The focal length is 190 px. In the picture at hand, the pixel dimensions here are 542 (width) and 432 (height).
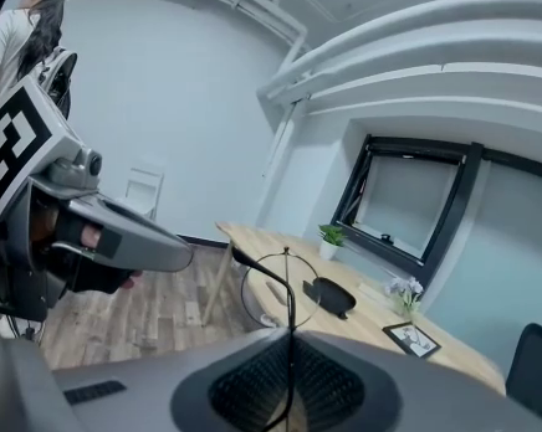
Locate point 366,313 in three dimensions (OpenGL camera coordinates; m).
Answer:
(0.323, -0.336, -0.537)

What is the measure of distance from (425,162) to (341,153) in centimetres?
68.8

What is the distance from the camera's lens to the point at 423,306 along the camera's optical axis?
0.877 meters

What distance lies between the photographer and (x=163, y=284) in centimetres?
140.3

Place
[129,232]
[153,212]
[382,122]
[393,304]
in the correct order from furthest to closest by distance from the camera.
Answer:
1. [153,212]
2. [382,122]
3. [393,304]
4. [129,232]

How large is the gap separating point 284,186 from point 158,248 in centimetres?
195.6

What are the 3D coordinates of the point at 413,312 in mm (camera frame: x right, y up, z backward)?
(530, -358, -522)

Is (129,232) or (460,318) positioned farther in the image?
(460,318)

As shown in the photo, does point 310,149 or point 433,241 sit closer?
point 433,241

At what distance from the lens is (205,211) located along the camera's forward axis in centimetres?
219.2

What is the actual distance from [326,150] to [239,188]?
3.644ft

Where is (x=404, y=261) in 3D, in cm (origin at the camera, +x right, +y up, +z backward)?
(88.3, -28.9, -102.4)

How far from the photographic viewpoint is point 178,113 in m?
1.817

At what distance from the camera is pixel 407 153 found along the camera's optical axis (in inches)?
46.51

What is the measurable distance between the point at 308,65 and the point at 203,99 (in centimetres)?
117.9

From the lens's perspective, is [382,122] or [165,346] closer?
[165,346]

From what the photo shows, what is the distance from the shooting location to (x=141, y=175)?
183.3 cm

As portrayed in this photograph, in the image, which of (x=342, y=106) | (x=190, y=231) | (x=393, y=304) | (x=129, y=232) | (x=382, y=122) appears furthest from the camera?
(x=190, y=231)

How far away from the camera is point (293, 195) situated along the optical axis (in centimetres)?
184.0

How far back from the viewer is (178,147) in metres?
1.910

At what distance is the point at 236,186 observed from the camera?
223.3 centimetres

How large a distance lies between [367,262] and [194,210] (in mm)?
1887

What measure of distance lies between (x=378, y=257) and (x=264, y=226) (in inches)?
51.78
